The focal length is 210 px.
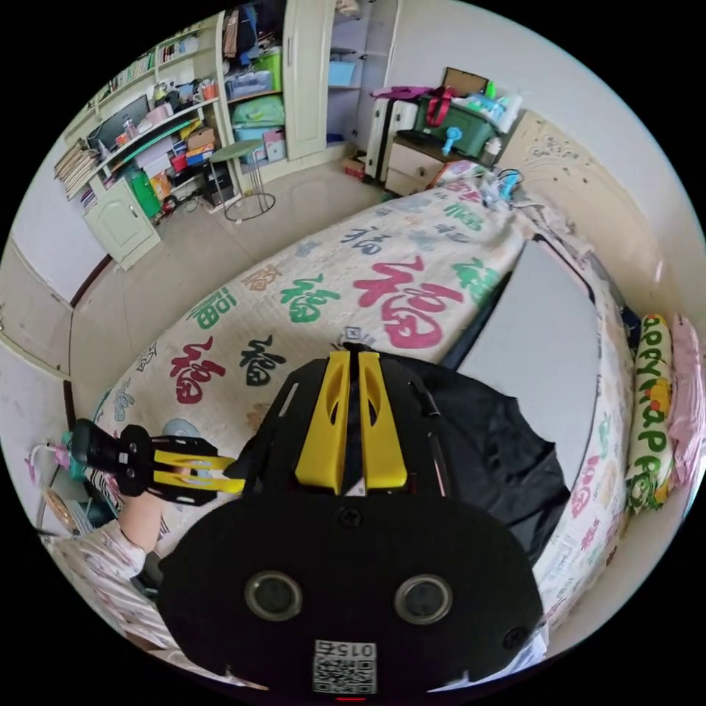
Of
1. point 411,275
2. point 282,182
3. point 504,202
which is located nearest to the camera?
point 411,275

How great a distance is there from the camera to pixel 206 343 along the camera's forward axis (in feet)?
1.643

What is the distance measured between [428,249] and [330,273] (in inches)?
15.69

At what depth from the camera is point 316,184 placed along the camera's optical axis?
82.83 inches

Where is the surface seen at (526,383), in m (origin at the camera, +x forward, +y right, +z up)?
(0.511, 0.537, -0.069)

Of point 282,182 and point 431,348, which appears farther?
point 282,182

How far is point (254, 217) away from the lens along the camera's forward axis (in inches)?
71.17

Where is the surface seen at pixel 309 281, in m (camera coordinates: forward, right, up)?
(0.602, -0.138, 0.245)

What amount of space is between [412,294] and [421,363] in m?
0.237

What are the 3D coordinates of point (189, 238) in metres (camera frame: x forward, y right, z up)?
(1.702, -1.912, 1.420)

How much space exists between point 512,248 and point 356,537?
49.13 inches

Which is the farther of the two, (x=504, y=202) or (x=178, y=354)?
(x=504, y=202)

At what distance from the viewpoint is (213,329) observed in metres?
0.519

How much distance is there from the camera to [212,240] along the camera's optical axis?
1678 millimetres

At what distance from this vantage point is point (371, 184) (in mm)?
2125

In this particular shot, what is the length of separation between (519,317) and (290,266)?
2.700 feet

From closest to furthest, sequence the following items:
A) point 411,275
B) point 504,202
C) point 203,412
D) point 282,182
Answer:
point 203,412
point 411,275
point 504,202
point 282,182

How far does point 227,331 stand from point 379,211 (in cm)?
79.4

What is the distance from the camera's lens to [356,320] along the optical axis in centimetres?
56.1

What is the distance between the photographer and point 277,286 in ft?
1.930

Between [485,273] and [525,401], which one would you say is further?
[485,273]

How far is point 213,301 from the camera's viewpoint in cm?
55.3

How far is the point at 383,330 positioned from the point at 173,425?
2.064ft
